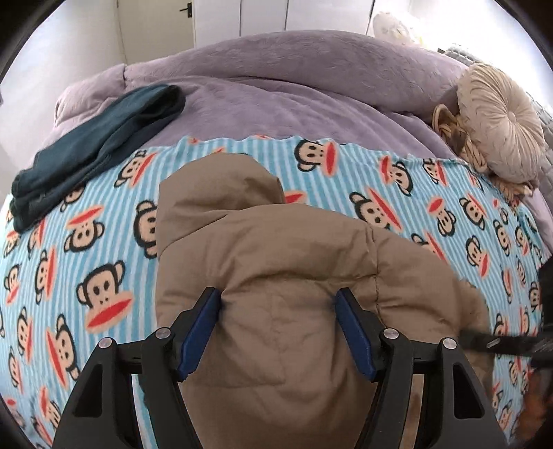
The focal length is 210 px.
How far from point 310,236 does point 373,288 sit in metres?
0.04

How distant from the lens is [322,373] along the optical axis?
0.08m

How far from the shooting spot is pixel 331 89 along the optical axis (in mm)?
448

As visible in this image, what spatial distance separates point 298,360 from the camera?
3.25 inches

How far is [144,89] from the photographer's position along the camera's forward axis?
1.112 ft

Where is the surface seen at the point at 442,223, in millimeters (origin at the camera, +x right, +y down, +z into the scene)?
(289, -20, 292)

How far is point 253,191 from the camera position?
0.14 meters

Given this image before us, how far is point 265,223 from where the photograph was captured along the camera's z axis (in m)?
0.11

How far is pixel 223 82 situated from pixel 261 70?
0.336ft

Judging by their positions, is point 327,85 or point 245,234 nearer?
point 245,234

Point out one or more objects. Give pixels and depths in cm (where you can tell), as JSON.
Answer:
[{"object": "tan padded jacket", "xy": [277, 262], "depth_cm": 10.1}, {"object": "folded dark teal garment", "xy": [96, 145]}, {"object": "round beige cushion", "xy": [497, 120]}, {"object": "purple duvet", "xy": [294, 79], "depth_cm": 44.4}, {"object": "blue striped monkey-print blanket", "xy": [86, 262]}]

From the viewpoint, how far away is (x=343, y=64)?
39.5cm

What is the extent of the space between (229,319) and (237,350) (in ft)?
0.05

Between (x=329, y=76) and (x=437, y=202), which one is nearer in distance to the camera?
(x=437, y=202)

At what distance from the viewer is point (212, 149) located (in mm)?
297

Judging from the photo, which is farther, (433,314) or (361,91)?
(361,91)

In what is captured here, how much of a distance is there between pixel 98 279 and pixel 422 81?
0.80m

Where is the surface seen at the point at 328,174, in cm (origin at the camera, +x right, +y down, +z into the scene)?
(7.5, -8.9, 29.9)
